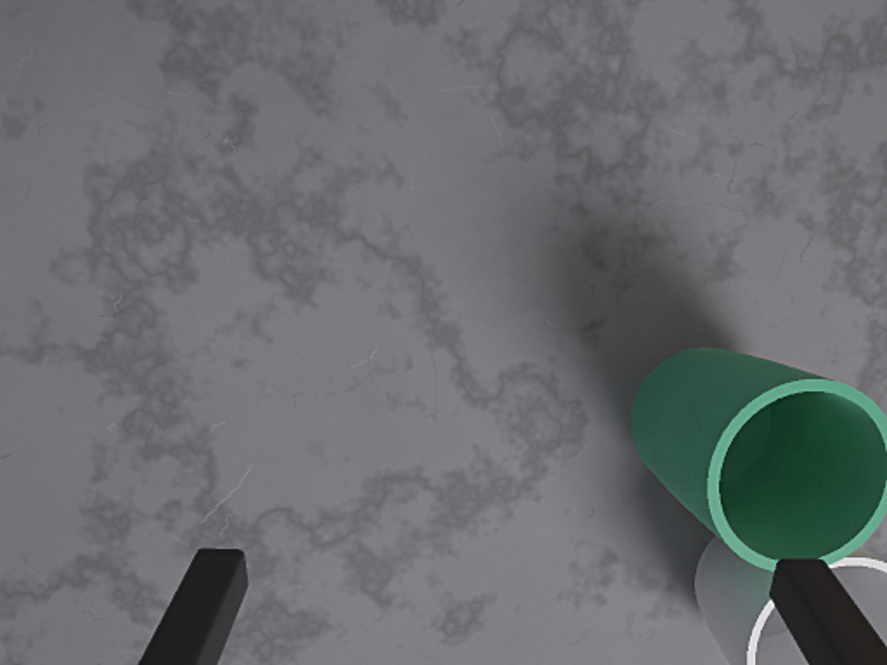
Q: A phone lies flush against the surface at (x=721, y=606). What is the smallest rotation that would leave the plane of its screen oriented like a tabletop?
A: ~85°.
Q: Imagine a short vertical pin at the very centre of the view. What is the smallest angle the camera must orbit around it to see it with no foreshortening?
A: ~79°.
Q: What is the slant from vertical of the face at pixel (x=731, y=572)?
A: ~6°.
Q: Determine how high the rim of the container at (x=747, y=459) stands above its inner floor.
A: ~2.0 inches.
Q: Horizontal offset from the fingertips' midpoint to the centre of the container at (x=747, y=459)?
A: ~3.5 inches.
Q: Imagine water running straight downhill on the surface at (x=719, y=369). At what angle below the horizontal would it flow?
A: ~89°.
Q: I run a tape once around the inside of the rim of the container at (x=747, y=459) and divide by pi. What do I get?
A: ~1.9 inches.
